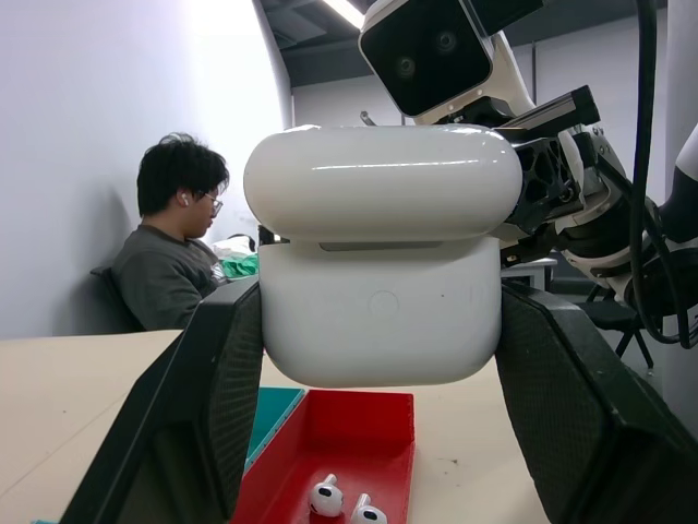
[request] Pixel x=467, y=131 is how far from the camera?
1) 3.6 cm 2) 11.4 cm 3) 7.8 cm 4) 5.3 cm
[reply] 3)
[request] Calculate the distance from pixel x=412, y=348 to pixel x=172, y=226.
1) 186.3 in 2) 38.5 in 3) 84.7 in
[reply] 2)
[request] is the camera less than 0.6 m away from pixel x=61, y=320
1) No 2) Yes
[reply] 1)
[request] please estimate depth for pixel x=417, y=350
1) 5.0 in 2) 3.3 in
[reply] 2)
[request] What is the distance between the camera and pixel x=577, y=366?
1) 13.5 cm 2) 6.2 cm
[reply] 2)
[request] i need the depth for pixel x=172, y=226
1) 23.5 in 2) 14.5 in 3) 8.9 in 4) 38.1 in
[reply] 4)
